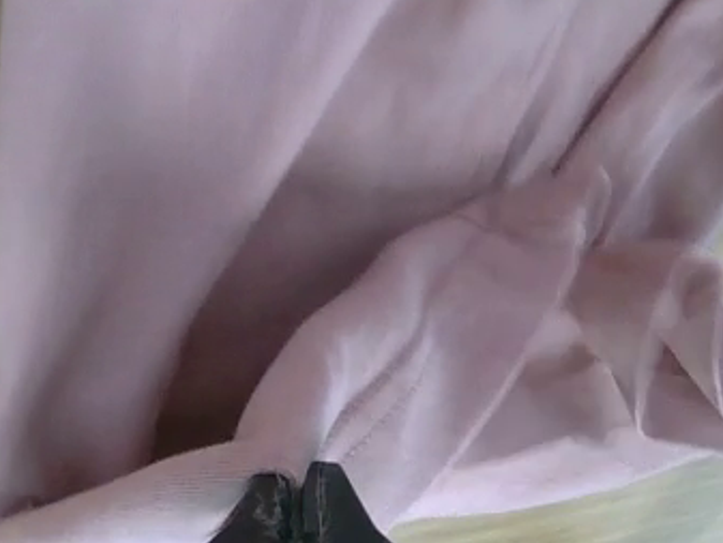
Can you tell how far the surface at (576, 172) is from the camera, in millimetres?
Answer: 236 millimeters
The surface at (168, 144) vs the surface at (481, 402): is the first one farther from the camera? (Y/N)
Answer: N
is the camera less than 500 millimeters away from the surface at (292, 305)
(Y/N)
Answer: Y
